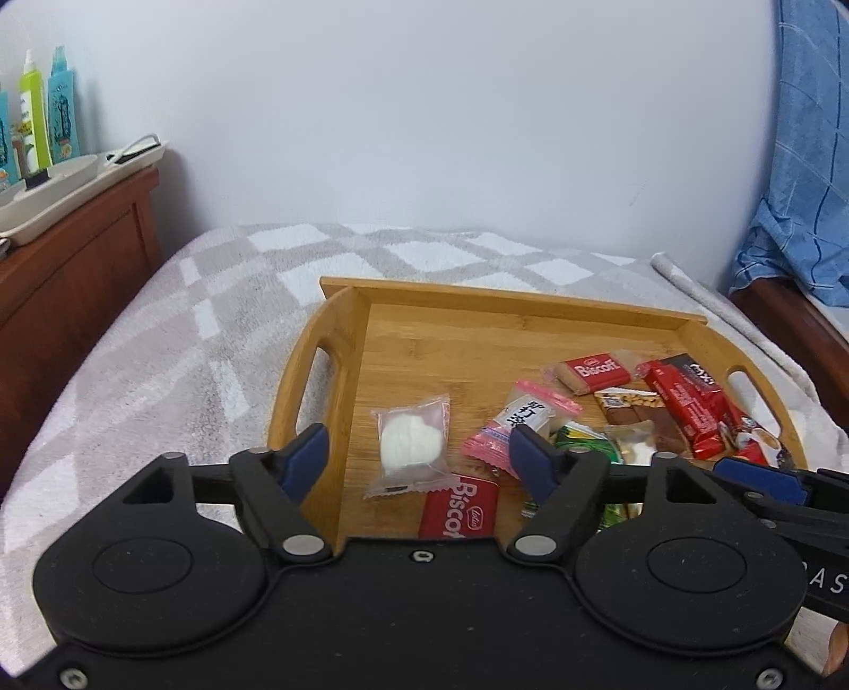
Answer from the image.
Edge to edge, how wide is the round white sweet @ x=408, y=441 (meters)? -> 0.032 m.
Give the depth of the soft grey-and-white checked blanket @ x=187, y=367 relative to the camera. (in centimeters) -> 25.6 cm.
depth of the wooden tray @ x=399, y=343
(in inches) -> 11.2 in.
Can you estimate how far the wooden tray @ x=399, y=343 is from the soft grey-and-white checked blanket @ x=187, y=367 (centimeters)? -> 16.1 cm.
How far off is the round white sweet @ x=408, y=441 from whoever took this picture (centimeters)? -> 19.4 cm.
